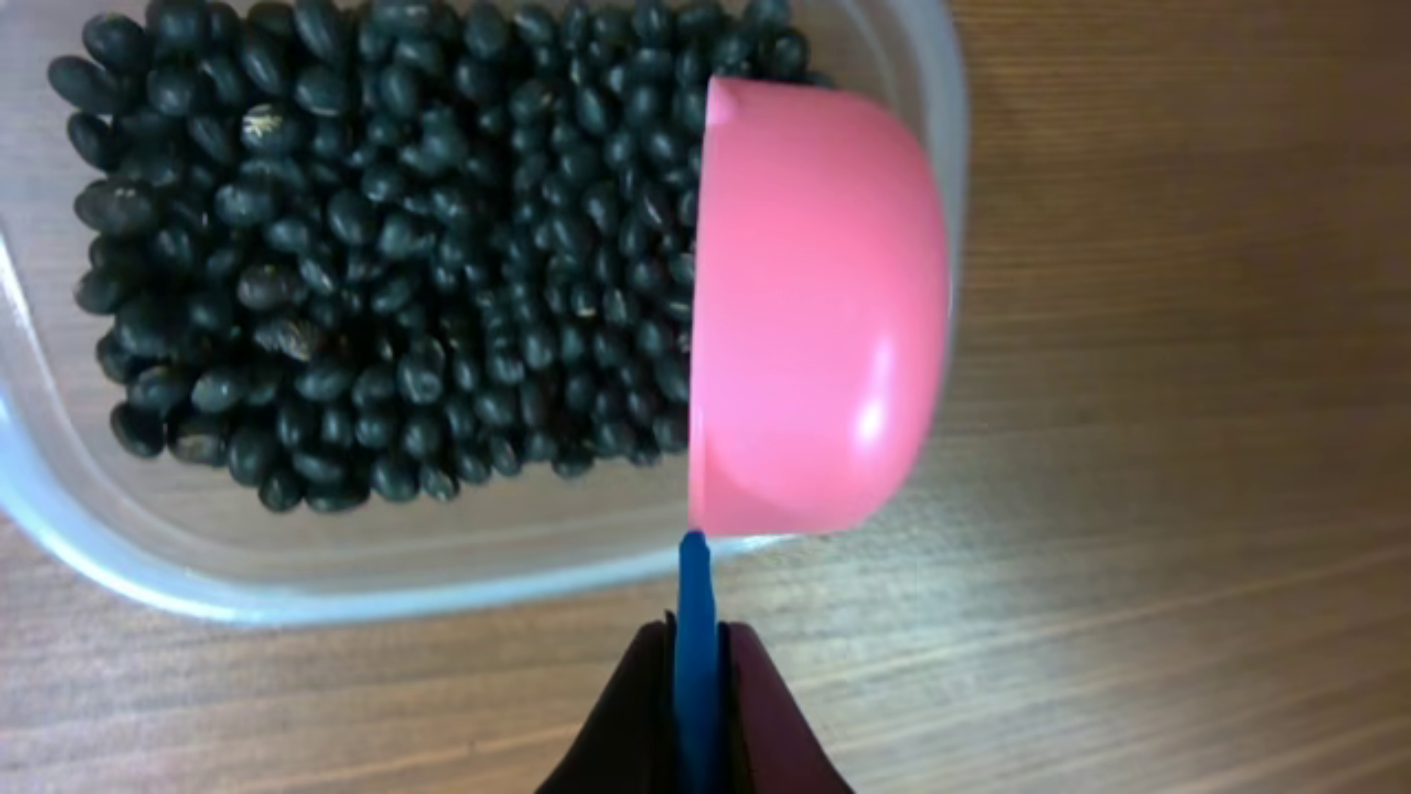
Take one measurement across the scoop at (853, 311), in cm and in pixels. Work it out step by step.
True size ≈ 3.8 cm
Endpoints: (696, 305), (947, 316)
Size in the image = √((947 − 696)² + (316 − 305)²) = 251 px
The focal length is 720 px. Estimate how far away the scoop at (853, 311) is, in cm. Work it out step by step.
Depth = focal length × true size ÷ size in the image = 720 × 3.8 ÷ 251 = 10.9 cm
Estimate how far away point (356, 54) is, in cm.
13.1
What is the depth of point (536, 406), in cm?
14.8
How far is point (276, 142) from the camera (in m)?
0.13
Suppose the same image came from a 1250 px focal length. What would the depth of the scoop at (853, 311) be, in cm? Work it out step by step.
Depth = focal length × true size ÷ size in the image = 1250 × 3.8 ÷ 251 = 18.9 cm
